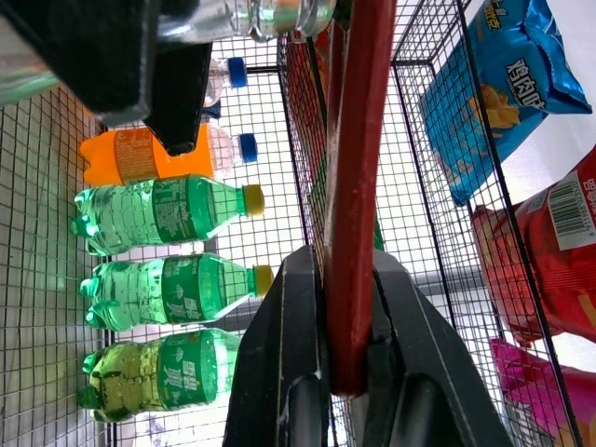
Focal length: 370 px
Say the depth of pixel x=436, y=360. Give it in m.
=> Approximately 0.059m
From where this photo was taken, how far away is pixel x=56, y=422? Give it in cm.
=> Approximately 24.7cm
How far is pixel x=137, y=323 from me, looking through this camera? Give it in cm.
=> Approximately 29.2cm
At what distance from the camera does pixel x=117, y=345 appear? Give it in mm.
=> Approximately 300mm
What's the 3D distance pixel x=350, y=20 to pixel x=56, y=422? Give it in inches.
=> Approximately 12.1in
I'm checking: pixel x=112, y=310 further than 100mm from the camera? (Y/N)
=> Y
